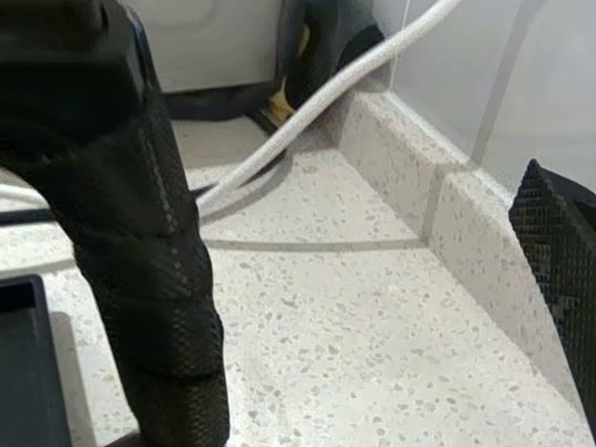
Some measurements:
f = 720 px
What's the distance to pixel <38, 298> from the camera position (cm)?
27.8 centimetres
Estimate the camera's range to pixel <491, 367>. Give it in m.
0.314 metres
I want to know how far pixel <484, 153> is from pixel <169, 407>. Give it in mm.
244 millimetres
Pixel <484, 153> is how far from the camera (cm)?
34.1 centimetres
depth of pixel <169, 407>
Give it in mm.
131 millimetres
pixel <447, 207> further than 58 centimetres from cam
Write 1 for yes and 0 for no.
0
